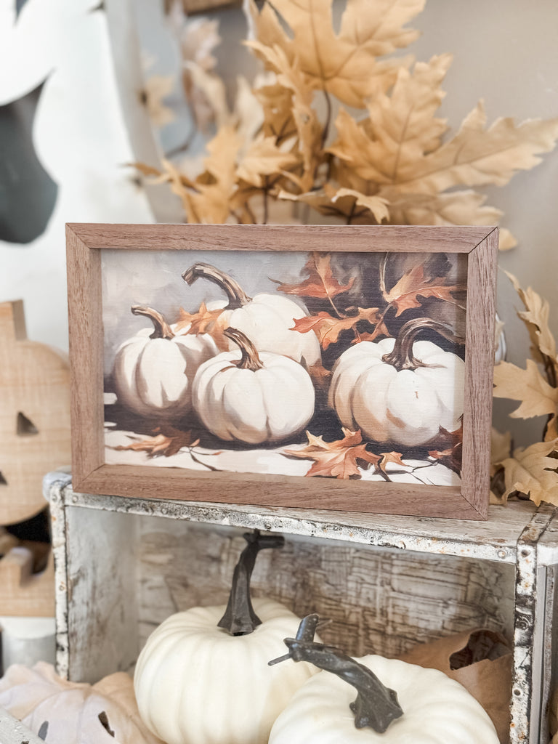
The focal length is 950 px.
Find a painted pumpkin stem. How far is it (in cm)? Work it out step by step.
Position in the image: (351, 673)
Endpoints: (296, 633), (394, 718)
Apparent span = √((394 − 296)² + (718 − 633)²) = 130 px
Real span ≈ 8.4 cm
Depth = focal length × real span ÷ apparent span = 950 × 8.4 ÷ 130 = 61.4 cm
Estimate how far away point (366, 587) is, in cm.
78.8
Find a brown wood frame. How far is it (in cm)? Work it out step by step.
Position in the image: (280, 486)
Endpoints: (72, 358), (492, 381)
Apparent span = √((492 − 72)² + (381 − 358)²) = 421 px
Real span ≈ 29.7 cm
Depth = focal length × real span ÷ apparent span = 950 × 29.7 ÷ 421 = 67.0 cm
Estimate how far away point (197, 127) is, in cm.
91.0
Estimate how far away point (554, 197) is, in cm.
78.3
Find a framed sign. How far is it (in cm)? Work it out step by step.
Position in the image: (284, 364)
Endpoints: (70, 352), (490, 375)
Apparent span = √((490 − 70)² + (375 − 352)²) = 421 px
Real span ≈ 29.8 cm
Depth = focal length × real span ÷ apparent span = 950 × 29.8 ÷ 421 = 67.2 cm
